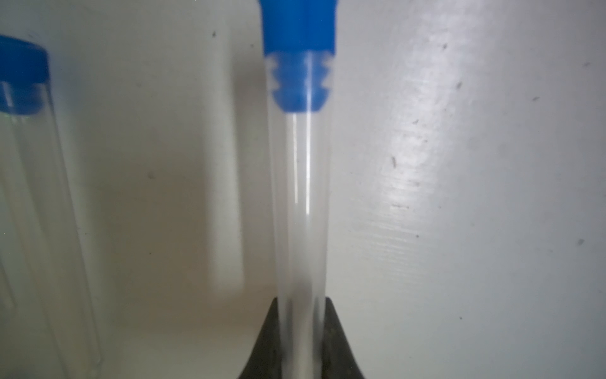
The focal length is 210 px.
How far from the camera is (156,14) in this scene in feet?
0.221

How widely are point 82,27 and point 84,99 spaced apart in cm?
2.2

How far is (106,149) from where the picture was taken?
0.082m

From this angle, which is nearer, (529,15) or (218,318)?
(529,15)

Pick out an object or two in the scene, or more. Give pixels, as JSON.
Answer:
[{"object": "clear test tube", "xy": [300, 213]}, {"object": "blue stopper", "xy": [300, 48]}]

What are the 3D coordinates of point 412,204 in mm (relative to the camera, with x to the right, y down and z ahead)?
(45, 6, 87)

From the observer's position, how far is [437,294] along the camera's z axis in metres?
0.102

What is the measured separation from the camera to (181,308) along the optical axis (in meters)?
0.109

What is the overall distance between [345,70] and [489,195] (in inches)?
2.89

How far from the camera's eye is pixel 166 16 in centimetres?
6.8

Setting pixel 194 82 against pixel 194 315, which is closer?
pixel 194 82

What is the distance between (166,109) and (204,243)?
5.3 centimetres

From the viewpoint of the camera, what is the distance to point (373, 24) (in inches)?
2.63

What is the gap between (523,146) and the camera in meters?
0.078

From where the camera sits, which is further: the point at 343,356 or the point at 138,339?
the point at 138,339

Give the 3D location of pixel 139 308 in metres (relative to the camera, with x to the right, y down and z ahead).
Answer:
(-0.084, 0.058, 0.109)

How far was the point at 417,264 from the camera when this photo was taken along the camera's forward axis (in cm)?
9.6

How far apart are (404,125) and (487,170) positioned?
0.037 meters
